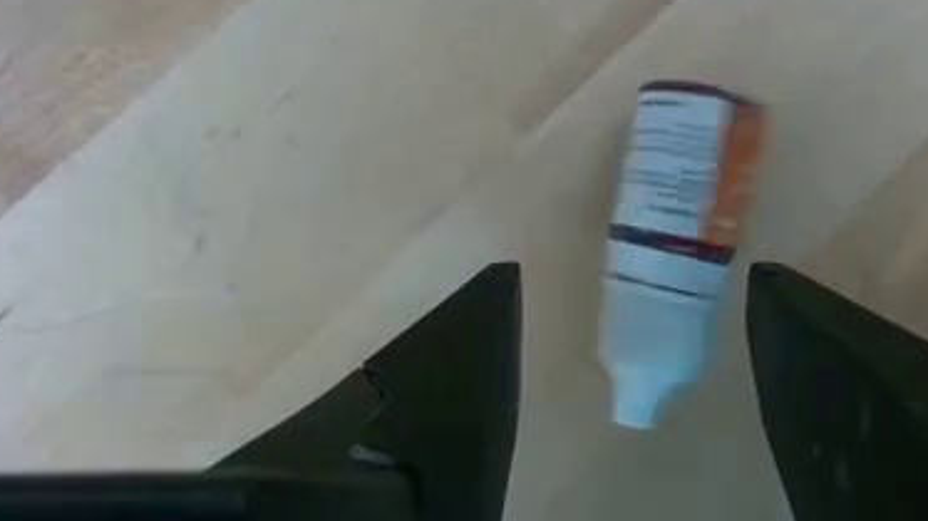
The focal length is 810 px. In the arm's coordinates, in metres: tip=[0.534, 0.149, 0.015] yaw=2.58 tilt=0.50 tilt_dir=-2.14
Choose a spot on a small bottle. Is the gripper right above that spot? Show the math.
Small bottle: at (686, 189)
Spot straight below the gripper: (648, 309)
Gap right in the picture ≈ 0.005 m
Gap up in the picture ≈ 0.016 m
Picture right, in the arm's axes = (cos(yaw), sin(yaw)) = (cos(2.58), sin(2.58)) = (-0.846, 0.533)
Picture up, in the arm's axes = (-sin(yaw), cos(yaw)) = (-0.533, -0.846)
Move = gap right · picture right + gap up · picture up = 0.005 · (-0.846, 0.533) + 0.016 · (-0.533, -0.846) = (-0.013, -0.011) m
Goal = tip + move = (0.534, 0.149) + (-0.013, -0.011) = (0.521, 0.138) m
Length of the move = √((-0.013)² + (-0.011)²) = 0.017 m
Lined up (within 0.02 m)? 0.017 < 0.02, so yes
